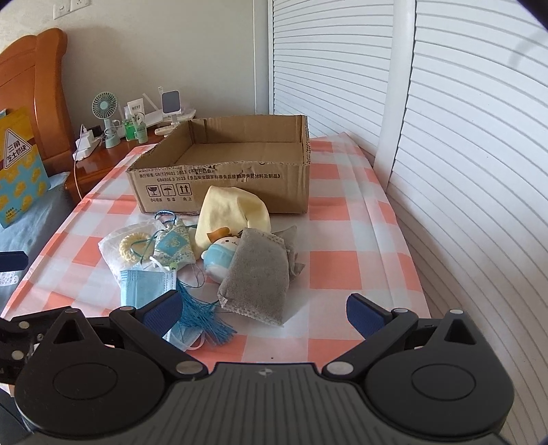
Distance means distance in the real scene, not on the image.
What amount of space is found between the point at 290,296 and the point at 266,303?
1.29 inches

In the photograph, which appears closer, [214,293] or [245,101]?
[214,293]

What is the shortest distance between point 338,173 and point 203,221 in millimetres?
266

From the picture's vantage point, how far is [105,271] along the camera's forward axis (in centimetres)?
28.3

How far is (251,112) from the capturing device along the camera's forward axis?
1091mm

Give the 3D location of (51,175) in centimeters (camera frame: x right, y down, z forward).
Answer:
(-82.8, -23.0, 70.5)

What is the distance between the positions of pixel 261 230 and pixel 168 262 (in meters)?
0.106

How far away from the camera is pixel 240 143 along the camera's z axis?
0.514 metres

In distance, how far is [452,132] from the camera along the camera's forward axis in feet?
0.890

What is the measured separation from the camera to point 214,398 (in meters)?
0.043

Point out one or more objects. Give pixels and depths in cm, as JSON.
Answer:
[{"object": "yellow cloth", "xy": [229, 209], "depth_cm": 28.3}, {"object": "open cardboard box", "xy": [223, 171], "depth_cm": 30.5}, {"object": "blue face mask", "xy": [147, 288], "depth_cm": 21.8}, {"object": "patterned sachet", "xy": [173, 246], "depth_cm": 26.8}, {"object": "grey pouch", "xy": [260, 277], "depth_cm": 23.5}, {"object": "blue tassel", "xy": [202, 315], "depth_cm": 22.6}]

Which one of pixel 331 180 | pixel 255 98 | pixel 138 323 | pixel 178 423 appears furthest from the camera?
pixel 255 98

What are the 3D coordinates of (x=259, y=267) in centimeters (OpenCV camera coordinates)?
(-0.6, 3.1, 24.0)

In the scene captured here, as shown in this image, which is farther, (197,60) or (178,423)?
(197,60)

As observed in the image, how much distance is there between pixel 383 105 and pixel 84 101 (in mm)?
1105

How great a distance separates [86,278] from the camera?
0.273 meters

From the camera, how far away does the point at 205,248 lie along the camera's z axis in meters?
0.281

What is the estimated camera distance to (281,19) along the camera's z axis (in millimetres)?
696
